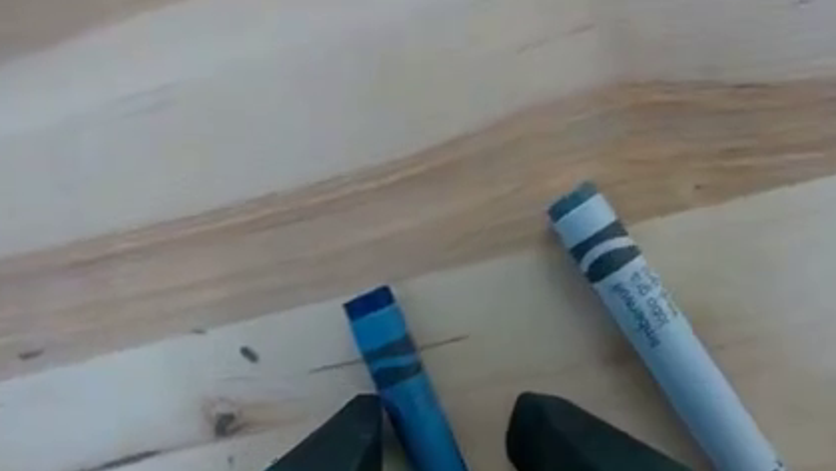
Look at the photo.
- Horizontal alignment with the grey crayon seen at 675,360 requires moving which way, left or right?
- right
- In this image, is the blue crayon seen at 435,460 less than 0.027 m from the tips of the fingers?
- yes
